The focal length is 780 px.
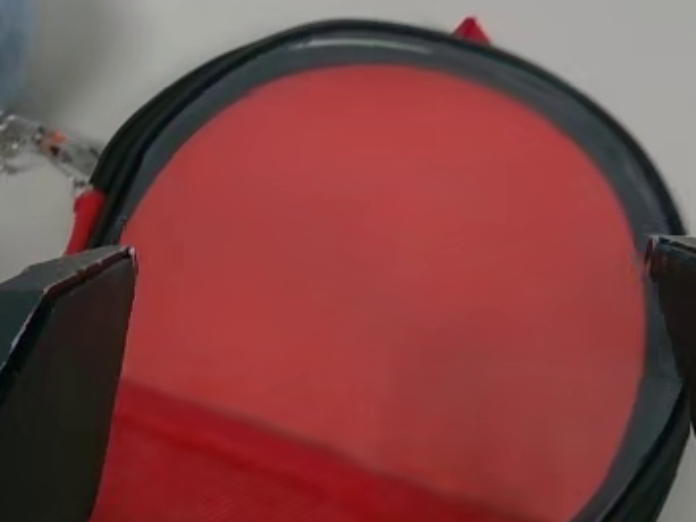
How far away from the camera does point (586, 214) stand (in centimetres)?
23.8

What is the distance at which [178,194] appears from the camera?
224 millimetres

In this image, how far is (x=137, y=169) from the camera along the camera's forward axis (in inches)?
8.90

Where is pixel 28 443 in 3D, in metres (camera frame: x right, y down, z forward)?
(-0.028, 0.016, 0.068)

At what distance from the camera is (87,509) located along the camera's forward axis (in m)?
0.085

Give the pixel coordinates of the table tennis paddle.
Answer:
(388, 234)

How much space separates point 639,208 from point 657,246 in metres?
0.147

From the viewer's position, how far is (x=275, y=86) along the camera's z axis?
0.249m

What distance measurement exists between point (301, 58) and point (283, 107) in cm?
2.2

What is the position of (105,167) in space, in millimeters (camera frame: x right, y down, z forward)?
(-71, -28, 225)

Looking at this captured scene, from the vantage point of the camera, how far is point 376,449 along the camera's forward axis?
0.651 ft

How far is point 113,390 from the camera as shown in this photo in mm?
95

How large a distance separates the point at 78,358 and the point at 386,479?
0.126 meters

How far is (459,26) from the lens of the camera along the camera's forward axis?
0.911 feet

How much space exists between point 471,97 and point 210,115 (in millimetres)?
85
